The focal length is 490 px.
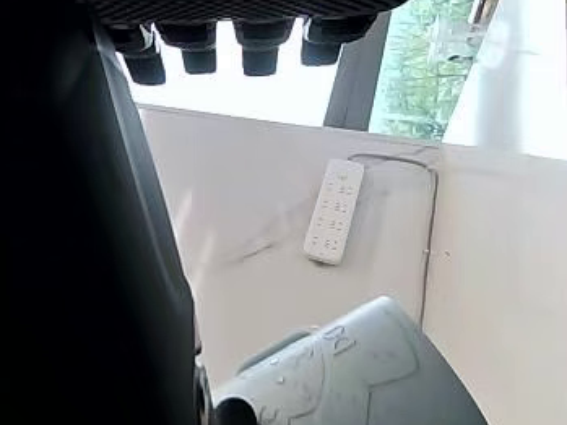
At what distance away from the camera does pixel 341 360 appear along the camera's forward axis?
20.9 cm

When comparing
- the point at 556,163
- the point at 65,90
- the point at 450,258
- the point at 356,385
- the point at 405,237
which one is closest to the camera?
the point at 65,90

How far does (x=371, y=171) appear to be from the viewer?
103.4 centimetres

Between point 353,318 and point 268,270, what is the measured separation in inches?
28.94

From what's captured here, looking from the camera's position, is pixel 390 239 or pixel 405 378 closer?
pixel 405 378

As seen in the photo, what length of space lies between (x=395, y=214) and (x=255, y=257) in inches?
11.09

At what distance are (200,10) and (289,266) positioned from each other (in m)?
0.88

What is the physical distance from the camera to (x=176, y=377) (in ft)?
0.24

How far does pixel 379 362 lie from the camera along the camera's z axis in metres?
0.21

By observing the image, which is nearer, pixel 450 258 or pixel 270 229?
pixel 450 258

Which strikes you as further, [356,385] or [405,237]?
[405,237]

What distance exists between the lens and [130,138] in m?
0.06

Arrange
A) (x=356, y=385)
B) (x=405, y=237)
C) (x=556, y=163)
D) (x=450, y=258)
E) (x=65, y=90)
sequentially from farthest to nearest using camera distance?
(x=405, y=237)
(x=450, y=258)
(x=556, y=163)
(x=356, y=385)
(x=65, y=90)

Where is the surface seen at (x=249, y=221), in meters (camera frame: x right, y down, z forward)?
(-0.070, 0.017, 1.007)

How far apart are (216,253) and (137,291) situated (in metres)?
0.93

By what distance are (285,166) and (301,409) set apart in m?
0.88

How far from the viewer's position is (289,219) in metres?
1.00

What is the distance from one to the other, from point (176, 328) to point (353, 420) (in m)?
0.14

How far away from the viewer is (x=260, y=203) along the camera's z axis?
3.356 feet

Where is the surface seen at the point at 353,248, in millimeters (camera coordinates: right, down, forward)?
(130, 67, 959)

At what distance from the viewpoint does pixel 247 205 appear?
3.359 feet

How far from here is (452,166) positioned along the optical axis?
89.6cm

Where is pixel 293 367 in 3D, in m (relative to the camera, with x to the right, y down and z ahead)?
(0.004, 0.065, 0.217)
